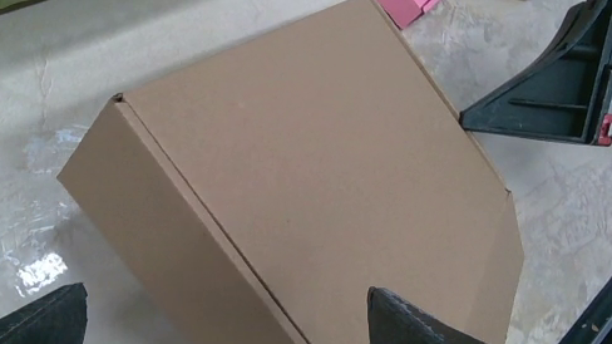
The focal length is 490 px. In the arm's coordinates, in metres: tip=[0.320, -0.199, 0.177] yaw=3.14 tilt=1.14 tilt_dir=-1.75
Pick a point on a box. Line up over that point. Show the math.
Box: pixel (297, 170)
Going straight down, the gripper lands at: (174, 310)
Offset right in the picture ≈ 0.050 m
Offset up in the picture ≈ 0.062 m
Picture right, in the arm's axes = (cos(yaw), sin(yaw)) = (cos(3.14), sin(3.14)) = (-1.000, 0.002)
Picture up, in the arm's axes = (-sin(yaw), cos(yaw)) = (-0.002, -1.000)
Move = offset right × picture right + offset up × picture up = 0.050 × (-1.000, 0.002) + 0.062 × (-0.002, -1.000) = (-0.050, -0.062) m
New position = tip + move = (0.320, -0.199) + (-0.050, -0.062) = (0.270, -0.261) m
Distance to move = √((-0.050)² + (-0.062)²) = 0.080 m
Already lined up (within 0.02 m)? 0.080 ≥ 0.02, so no
